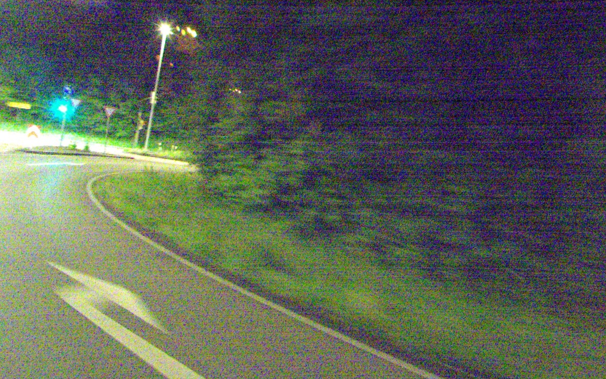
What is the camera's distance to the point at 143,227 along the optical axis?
8.85m

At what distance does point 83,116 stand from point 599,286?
188 ft

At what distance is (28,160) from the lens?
67.0 ft

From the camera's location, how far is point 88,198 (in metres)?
11.8

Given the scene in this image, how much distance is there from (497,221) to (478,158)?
5.32 feet

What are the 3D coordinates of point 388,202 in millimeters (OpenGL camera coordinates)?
(1593, -232, -8107)

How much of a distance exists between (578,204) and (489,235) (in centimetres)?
159

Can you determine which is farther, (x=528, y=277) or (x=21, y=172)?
(x=21, y=172)

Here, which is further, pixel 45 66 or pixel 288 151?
pixel 45 66

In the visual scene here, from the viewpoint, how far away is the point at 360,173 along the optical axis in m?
9.09

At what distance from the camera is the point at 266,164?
1214 centimetres

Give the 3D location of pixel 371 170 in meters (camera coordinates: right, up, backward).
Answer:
(1.46, 0.40, -9.35)

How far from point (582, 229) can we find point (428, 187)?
289cm

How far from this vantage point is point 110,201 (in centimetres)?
1176

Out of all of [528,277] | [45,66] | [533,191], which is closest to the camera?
[528,277]

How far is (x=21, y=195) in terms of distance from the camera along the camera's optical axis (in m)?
10.8

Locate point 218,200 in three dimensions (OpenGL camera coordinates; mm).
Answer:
(-2743, -343, -15168)

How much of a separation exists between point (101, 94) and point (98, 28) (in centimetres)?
1146

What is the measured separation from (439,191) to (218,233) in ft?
14.0

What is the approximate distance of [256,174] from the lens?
38.6 feet

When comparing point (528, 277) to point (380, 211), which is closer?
point (528, 277)

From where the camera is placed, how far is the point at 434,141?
28.9ft

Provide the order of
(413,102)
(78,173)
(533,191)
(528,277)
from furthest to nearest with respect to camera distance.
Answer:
(78,173) → (413,102) → (533,191) → (528,277)
